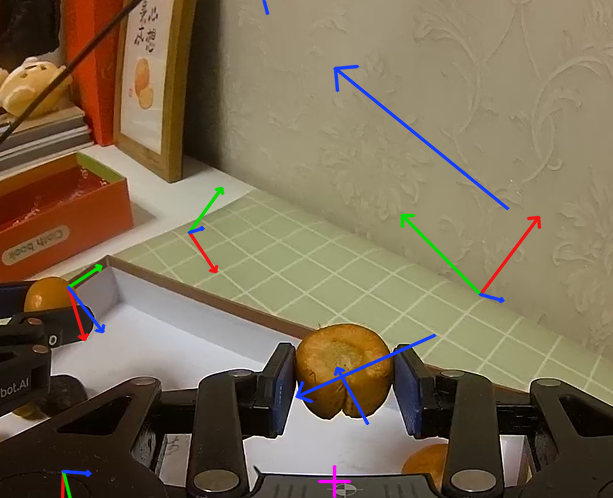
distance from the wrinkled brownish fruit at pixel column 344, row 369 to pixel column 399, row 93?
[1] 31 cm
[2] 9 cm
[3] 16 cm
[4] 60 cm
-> [1]
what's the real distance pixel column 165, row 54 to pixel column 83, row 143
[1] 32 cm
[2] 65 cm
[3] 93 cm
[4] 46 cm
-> [1]
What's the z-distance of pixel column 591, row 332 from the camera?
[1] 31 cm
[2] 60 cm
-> [1]
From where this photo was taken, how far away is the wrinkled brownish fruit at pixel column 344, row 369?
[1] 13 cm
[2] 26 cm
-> [1]
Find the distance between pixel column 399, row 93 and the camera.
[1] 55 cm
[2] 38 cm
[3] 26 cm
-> [2]
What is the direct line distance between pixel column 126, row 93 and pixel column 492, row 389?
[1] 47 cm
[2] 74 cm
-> [2]
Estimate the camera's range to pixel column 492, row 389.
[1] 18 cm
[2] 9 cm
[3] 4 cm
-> [2]
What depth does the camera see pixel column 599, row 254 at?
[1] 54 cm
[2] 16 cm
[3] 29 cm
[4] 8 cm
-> [3]
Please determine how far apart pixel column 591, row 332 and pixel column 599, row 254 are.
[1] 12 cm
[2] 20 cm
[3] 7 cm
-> [3]
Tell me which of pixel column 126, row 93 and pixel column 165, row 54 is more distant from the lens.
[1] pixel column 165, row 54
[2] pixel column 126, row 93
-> [2]
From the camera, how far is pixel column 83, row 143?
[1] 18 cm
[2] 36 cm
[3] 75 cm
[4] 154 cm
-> [3]
